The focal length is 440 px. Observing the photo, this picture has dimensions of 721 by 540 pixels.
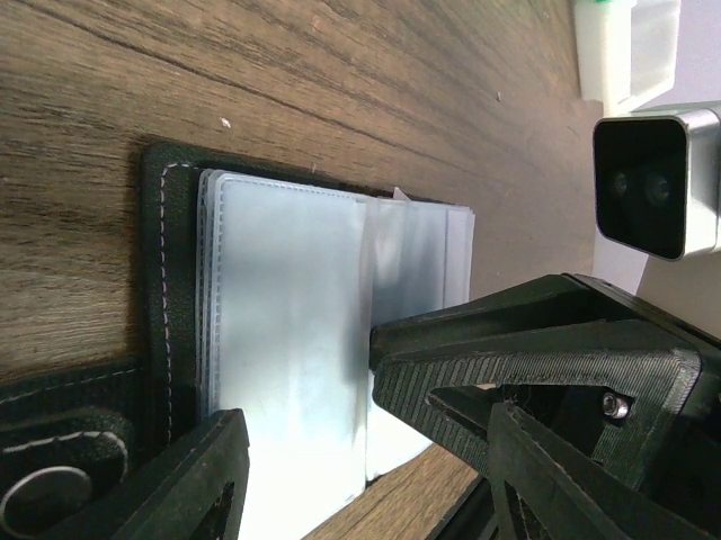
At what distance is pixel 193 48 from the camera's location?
9.2cm

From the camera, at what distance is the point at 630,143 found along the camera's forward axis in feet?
0.438

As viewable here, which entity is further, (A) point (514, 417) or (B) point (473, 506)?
(B) point (473, 506)

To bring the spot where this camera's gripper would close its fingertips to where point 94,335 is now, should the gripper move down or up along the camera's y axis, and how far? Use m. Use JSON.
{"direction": "up", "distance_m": 0.023}

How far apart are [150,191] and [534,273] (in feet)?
1.027

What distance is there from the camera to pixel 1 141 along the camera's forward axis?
0.067 metres

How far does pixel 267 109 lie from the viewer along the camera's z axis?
110 millimetres

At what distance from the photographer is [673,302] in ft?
0.481

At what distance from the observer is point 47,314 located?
0.074 m

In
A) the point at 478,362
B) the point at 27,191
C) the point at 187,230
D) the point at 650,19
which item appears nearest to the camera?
the point at 27,191

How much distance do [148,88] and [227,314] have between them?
0.047 meters

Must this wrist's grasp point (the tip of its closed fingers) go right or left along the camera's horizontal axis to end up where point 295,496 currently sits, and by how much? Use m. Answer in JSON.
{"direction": "left", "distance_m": 0.019}

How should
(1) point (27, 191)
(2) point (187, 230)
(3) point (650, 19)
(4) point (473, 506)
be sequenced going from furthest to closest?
1. (3) point (650, 19)
2. (4) point (473, 506)
3. (2) point (187, 230)
4. (1) point (27, 191)

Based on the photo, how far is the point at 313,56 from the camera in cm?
12.3

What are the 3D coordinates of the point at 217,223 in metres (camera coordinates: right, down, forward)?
(-0.030, -0.010, 0.091)

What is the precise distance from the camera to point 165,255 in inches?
3.44

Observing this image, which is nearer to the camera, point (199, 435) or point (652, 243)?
point (199, 435)

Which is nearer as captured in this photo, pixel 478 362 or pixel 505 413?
pixel 505 413

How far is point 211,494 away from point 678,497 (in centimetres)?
12.2

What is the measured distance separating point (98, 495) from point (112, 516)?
0.035 meters

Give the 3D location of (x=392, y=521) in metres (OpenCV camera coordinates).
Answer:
(0.011, 0.102, 0.181)

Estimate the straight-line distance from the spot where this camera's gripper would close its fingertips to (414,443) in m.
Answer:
0.087

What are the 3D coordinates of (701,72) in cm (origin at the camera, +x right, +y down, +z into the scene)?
(44.5, -26.7, 57.7)

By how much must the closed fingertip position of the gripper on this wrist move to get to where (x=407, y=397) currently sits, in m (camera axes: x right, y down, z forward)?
(0.011, 0.000, 0.030)

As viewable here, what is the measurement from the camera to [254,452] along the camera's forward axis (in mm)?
104

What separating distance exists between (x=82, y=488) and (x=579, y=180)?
0.513m

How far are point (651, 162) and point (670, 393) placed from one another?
0.065 meters
